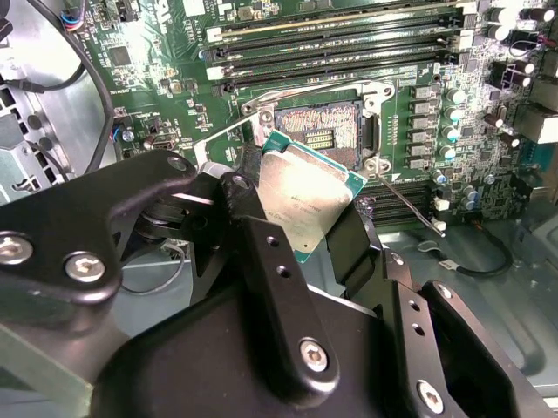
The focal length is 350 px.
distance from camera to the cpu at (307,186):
14.2 cm
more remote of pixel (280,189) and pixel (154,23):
Pixel (154,23)
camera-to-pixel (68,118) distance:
24.9 cm
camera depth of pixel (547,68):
21.3 cm
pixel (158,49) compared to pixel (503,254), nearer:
Pixel (158,49)
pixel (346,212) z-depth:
14.6 cm
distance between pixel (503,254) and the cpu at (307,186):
19.7 cm
